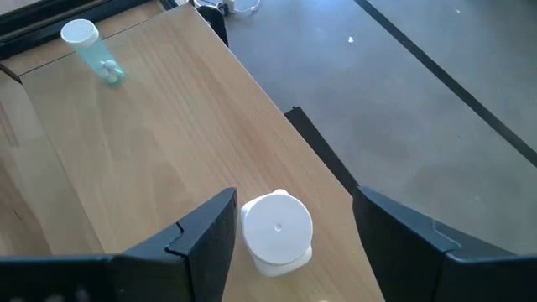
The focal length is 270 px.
[request] Were the small white-capped bottle near 80,37 swapped with the white bottle near 274,214, would the small white-capped bottle near 80,37 move toward the right side of the frame?
Options: no | yes
[reply] yes
[request] If this photo were flipped left-to-right, would the small white-capped bottle near 80,37 appear to the left or right of the white bottle near 274,214?
Options: left | right
[reply] right
